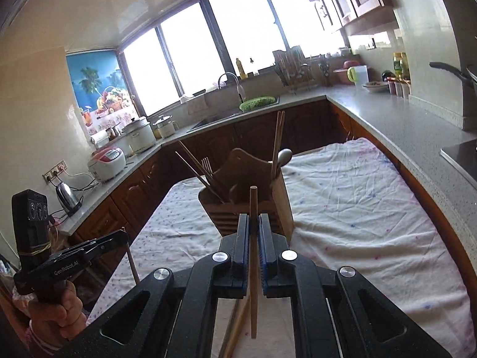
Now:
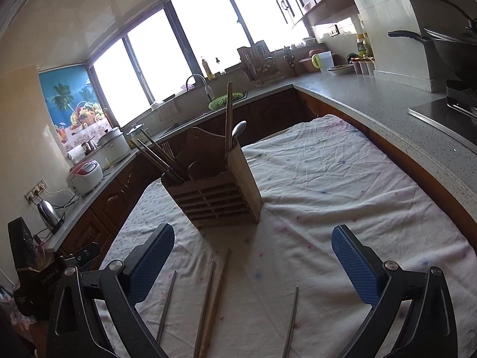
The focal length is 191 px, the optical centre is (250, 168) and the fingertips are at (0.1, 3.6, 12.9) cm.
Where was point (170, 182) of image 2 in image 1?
[208, 200]
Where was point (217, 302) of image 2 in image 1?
[243, 318]
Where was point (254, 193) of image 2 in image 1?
[288, 218]
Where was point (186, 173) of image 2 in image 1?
[227, 195]
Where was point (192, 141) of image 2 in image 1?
[234, 162]
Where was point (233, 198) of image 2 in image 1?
[270, 225]
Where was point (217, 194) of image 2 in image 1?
[254, 218]
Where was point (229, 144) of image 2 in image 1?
[274, 173]
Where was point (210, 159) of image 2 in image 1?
[252, 185]
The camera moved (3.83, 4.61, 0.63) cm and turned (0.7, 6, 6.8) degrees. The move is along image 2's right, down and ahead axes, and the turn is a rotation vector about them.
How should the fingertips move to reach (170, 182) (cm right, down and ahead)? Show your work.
Same point in image 1: (208, 200)
Lens distortion: small
Corrected for the turn = (208, 200) rotated by (-0.7, -6, -6.8) degrees = (191, 209)
Disparity in y = 209 - 182 = 27 px
Pixels from centre = 209 - 168 = 41 px
Depth = (focal length · move down - pixels from centre · move ahead) / disparity = (191 · 4.61 - 41 · 0.63) / 27 = (880.51 - 25.83) / 27 = 854.68 / 27 = 31.7 cm
Right of the camera ≈ -14.3 cm
Down from the camera ≈ 2.4 cm
Offset = (right, down, depth) - fingertips = (-14.3, 2.4, 31.7) - (0.1, 3.6, 12.9) = (-14.4, -1.2, 18.8) cm
Is that point where the fingertips would close? no
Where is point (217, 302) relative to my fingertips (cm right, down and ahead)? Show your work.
Same point in image 1: (243, 318)
Lens distortion: too large to triangulate
Depth ≈ 20.7 cm
Right of the camera ≈ -4.5 cm
Down from the camera ≈ 17.8 cm
Offset = (right, down, depth) - fingertips = (-4.5, 17.8, 20.7) - (0.1, 3.6, 12.9) = (-4.6, 14.2, 7.8) cm
Is that point where the fingertips would close? no
